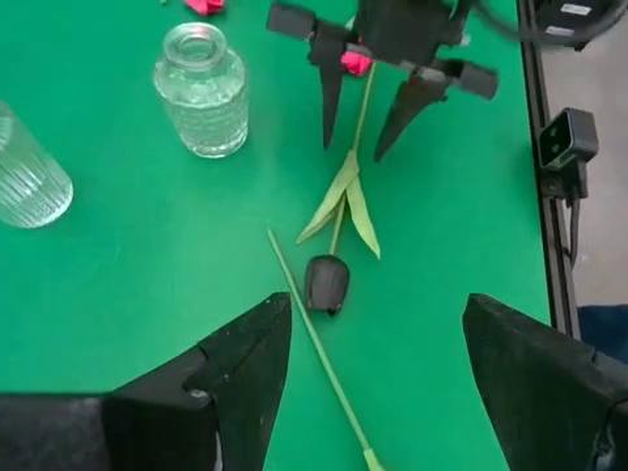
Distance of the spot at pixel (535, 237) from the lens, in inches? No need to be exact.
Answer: 15 in
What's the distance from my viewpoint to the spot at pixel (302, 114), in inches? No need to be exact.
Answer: 17 in
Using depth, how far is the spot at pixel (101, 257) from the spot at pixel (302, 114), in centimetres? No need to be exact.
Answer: 22 cm
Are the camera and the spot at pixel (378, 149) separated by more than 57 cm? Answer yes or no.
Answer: No
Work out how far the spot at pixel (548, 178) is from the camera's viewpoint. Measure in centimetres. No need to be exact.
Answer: 40 cm
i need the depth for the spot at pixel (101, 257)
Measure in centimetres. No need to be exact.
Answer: 35 cm
